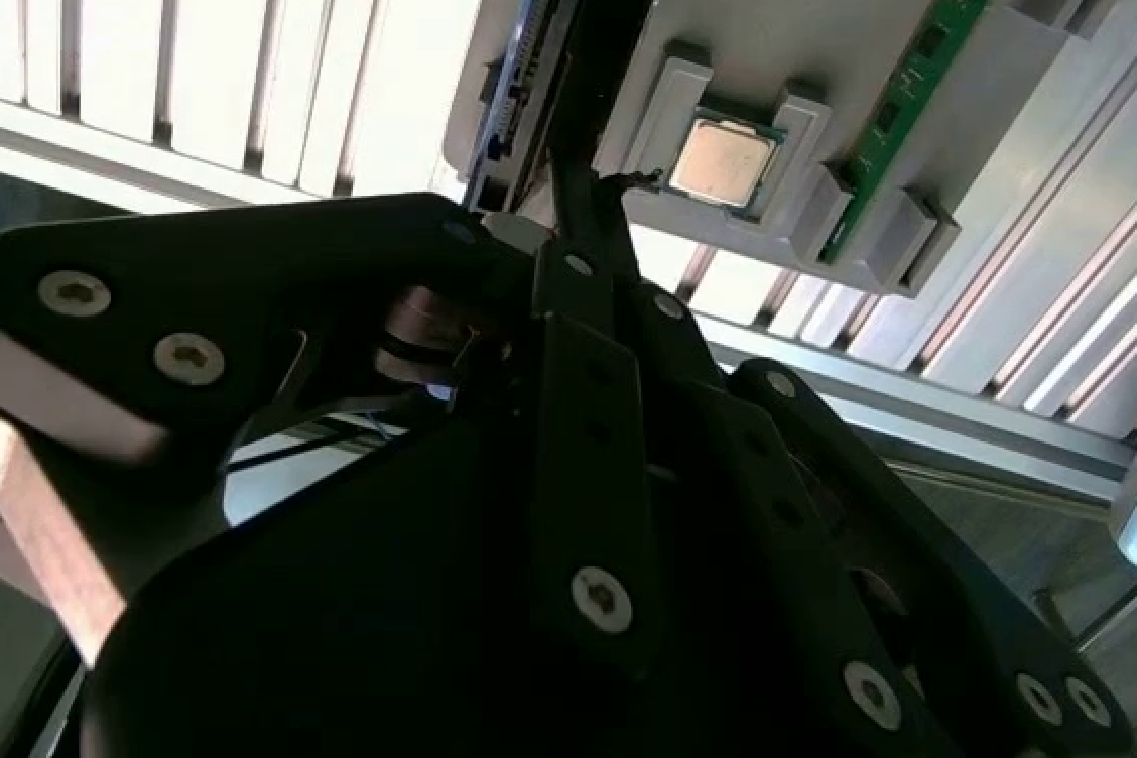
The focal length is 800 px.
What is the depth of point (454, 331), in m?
0.111
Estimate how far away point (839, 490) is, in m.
0.107
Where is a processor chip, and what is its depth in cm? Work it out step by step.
Location: (722, 164)
Opposite edges: (707, 199), (739, 123)
Apparent size = √((739 − 707)² + (199 − 123)²) = 82 px
Real size ≈ 3.2 cm
Distance from the camera = focal length × real size / apparent size = 800 × 3.2 / 82 = 31.2 cm
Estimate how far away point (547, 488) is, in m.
0.073
